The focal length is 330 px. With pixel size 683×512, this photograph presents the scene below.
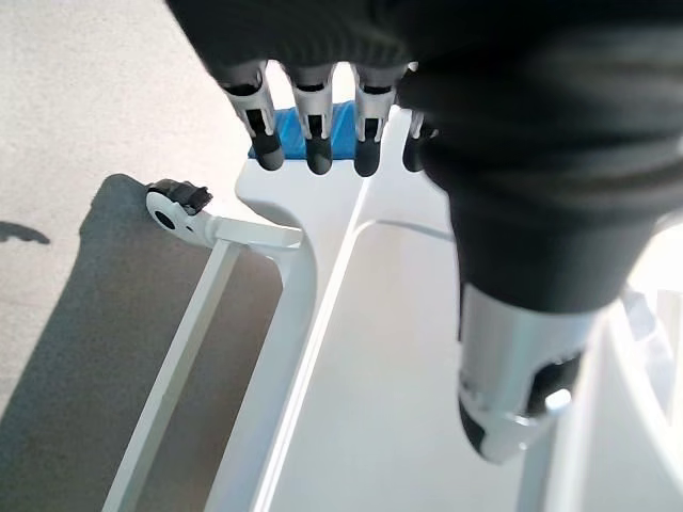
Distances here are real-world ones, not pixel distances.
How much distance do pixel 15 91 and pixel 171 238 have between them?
27.1cm

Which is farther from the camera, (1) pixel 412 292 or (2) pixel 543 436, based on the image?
(1) pixel 412 292

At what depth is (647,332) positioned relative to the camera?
0.147 meters

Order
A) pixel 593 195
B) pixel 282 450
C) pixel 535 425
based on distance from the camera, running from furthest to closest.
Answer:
pixel 282 450 > pixel 535 425 > pixel 593 195

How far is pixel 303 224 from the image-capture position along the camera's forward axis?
0.213 metres

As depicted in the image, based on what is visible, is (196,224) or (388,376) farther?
(196,224)

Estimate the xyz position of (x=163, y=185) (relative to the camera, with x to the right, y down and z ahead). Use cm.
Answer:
(-29.1, -14.9, 53.6)

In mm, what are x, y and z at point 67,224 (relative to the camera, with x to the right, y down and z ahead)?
(-402, -79, 487)

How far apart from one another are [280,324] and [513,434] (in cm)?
18.9

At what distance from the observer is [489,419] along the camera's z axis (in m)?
0.081

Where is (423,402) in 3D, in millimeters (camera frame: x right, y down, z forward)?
(33, 55, 150)

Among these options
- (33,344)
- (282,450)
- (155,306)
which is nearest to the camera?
(282,450)

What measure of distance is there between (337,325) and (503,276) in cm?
12.3

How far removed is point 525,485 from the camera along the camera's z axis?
0.414ft

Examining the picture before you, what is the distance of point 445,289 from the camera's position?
0.166 meters

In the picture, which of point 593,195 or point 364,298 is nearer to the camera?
point 593,195

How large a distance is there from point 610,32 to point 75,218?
626 mm

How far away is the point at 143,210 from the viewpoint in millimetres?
568

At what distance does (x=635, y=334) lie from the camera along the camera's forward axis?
0.144 m

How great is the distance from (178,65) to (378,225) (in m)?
0.598

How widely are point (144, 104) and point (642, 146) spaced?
26.63 inches

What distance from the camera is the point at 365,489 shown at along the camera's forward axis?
0.477 ft

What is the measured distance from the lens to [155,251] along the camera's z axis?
0.589m
